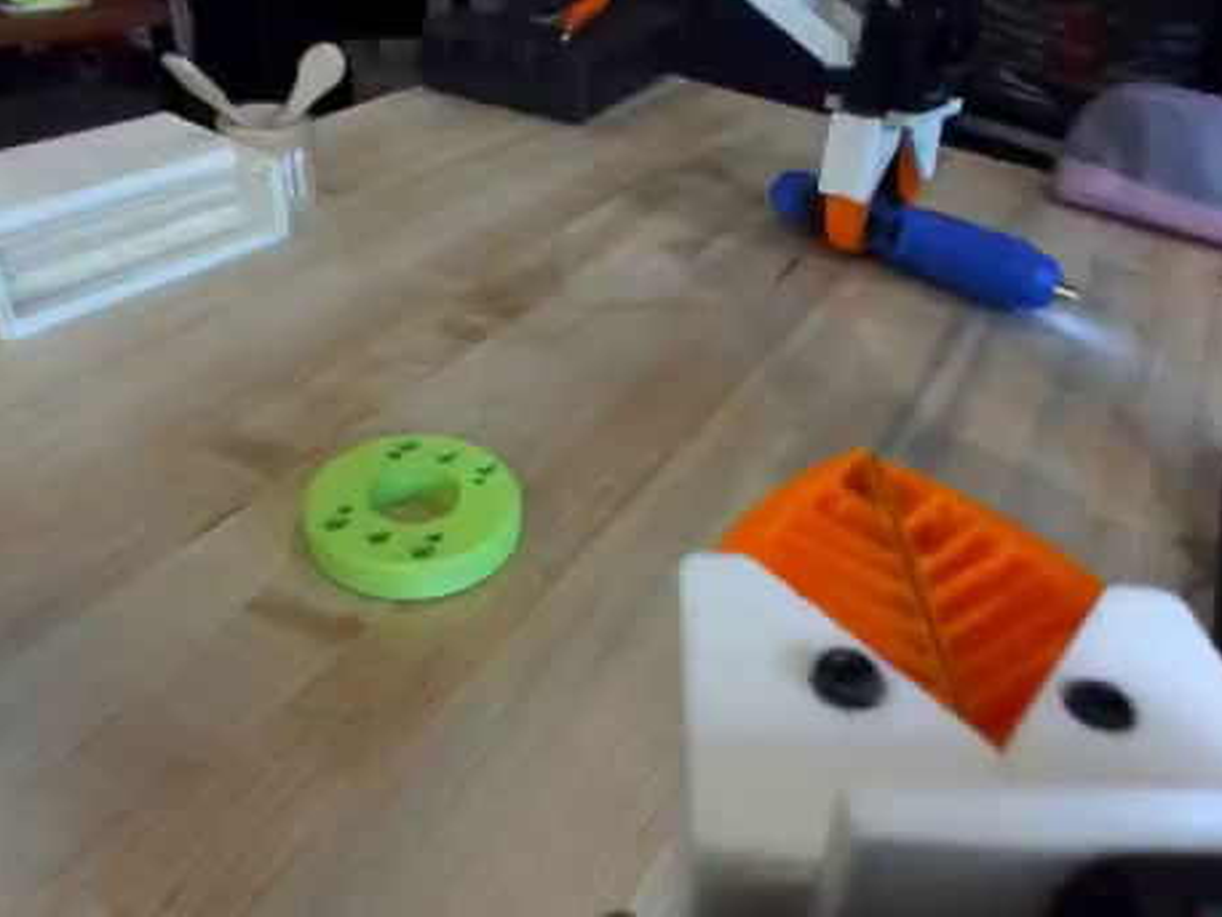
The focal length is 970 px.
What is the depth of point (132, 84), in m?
3.09
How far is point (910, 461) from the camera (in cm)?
49.4
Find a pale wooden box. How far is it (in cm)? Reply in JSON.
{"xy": [38, 231], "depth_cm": 51.8}
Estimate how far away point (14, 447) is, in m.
0.44
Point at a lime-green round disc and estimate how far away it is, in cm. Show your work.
Location: (413, 501)
Opposite edges: (303, 517), (520, 517)
Apparent size = 520 - 303 = 217 px
Real size ≈ 8.6 cm
Depth = focal length × real size / apparent size = 970 × 8.6 / 217 = 38.4 cm
